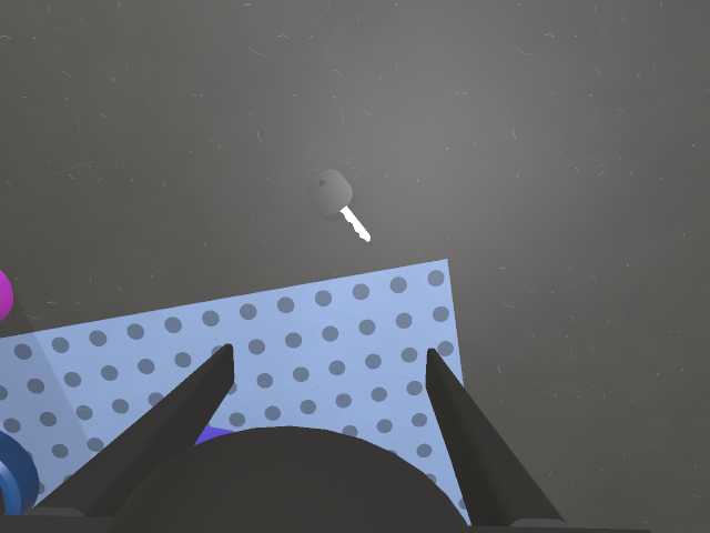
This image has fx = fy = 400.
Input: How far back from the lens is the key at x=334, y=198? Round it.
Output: 10 inches
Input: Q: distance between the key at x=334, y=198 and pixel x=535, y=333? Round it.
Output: 7 inches
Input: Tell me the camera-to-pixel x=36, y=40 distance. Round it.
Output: 9 inches
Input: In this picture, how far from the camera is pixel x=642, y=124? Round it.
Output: 10 inches
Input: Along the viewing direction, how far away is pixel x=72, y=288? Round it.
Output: 10 inches
